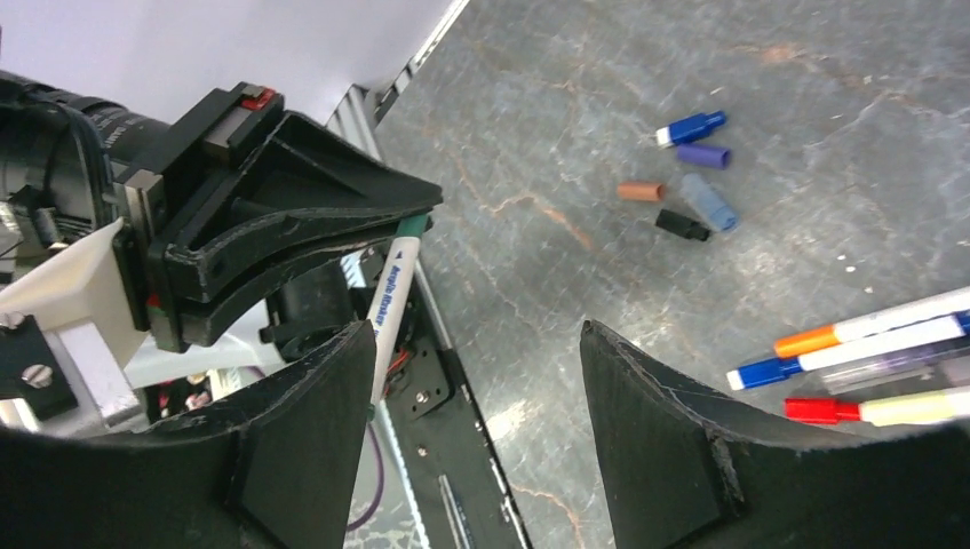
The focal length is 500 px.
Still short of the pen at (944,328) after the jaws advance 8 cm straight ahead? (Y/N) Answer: N
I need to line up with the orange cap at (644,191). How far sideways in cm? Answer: Right: 11.2 cm
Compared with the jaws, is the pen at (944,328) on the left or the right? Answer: Right
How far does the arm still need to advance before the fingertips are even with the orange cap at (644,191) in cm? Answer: 17.6 cm
